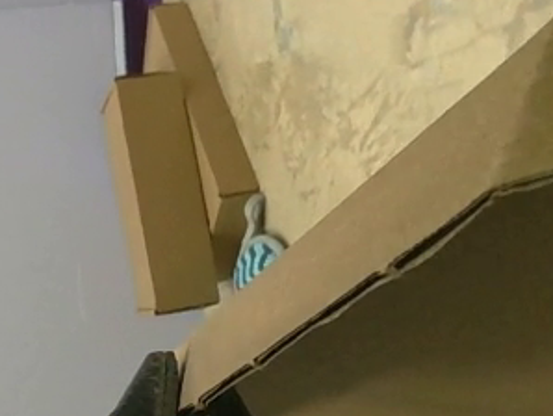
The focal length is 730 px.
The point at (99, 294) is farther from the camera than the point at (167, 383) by 62.8 cm.
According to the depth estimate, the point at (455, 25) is 30.3 cm from the camera.
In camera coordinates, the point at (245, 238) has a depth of 54.1 cm.
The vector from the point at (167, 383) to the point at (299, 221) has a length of 35.5 cm.
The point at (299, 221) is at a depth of 47.5 cm.
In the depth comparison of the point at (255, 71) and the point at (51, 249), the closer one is the point at (255, 71).
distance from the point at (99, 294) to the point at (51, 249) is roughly 7.0 cm
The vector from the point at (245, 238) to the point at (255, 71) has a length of 11.9 cm.
